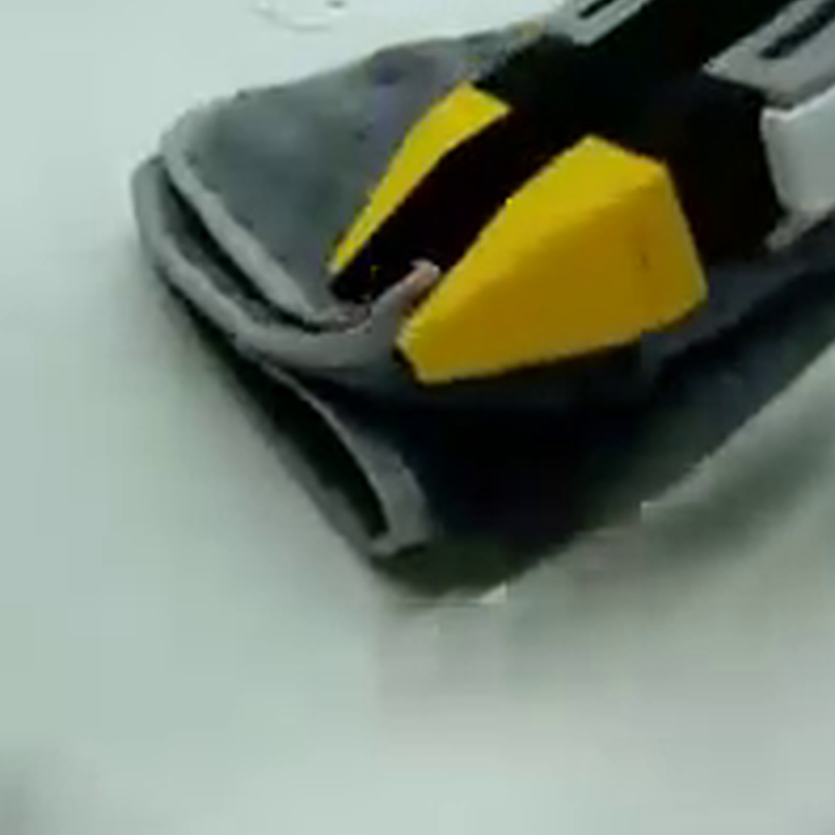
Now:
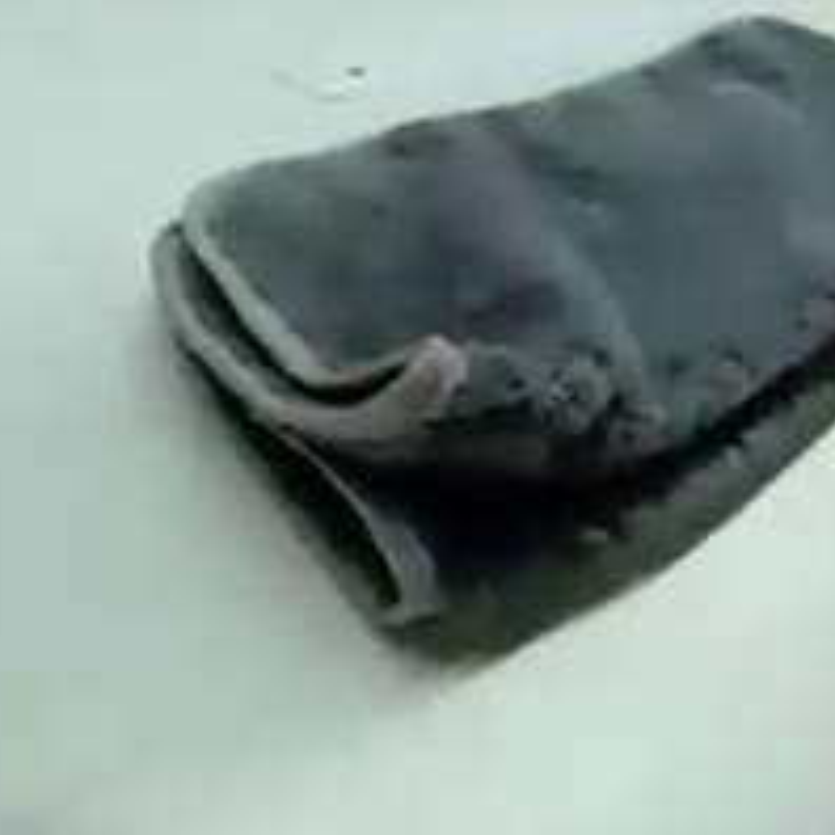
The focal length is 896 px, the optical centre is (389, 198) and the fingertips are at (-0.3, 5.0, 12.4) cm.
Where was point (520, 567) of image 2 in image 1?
[511, 493]
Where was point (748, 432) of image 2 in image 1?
[743, 354]
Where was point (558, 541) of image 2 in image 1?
[551, 467]
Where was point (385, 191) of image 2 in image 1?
[367, 117]
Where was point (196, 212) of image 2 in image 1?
[175, 145]
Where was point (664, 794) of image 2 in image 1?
[661, 726]
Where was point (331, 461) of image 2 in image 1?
[316, 390]
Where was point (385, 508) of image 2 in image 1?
[371, 435]
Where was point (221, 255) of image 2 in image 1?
[202, 186]
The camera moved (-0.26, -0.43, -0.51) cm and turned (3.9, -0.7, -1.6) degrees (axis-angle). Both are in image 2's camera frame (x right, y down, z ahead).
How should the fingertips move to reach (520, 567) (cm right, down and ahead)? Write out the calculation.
In image 1: (511, 493)
Lens distortion: too large to triangulate
Estimated depth ≈ 16.8 cm
Right of the camera ≈ 2.6 cm
Down from the camera ≈ 7.4 cm
From the fingertips = (right, down, depth) - fingertips = (2.6, 7.4, 16.8) - (-0.3, 5.0, 12.4) = (2.9, 2.4, 4.4) cm
Would the fingertips close on that exact spot? no
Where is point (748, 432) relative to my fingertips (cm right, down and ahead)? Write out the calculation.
In image 1: (743, 354)
Lens distortion: too large to triangulate
Estimated depth ≈ 20.9 cm
Right of the camera ≈ 9.1 cm
Down from the camera ≈ 5.9 cm
From the fingertips = (right, down, depth) - fingertips = (9.1, 5.9, 20.9) - (-0.3, 5.0, 12.4) = (9.4, 0.9, 8.5) cm
Would the fingertips close on that exact spot? no
